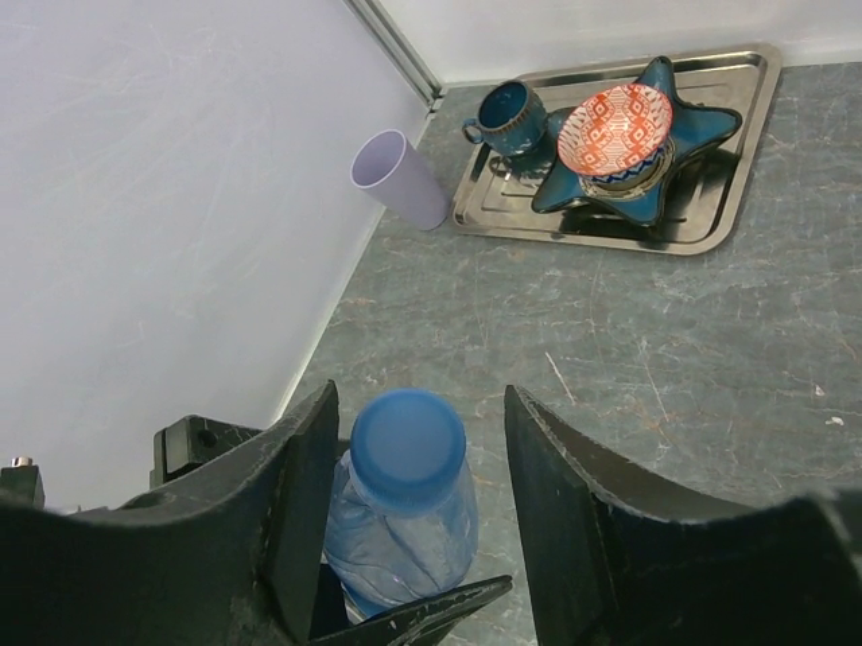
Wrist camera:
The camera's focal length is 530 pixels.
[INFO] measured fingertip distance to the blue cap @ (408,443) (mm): 14
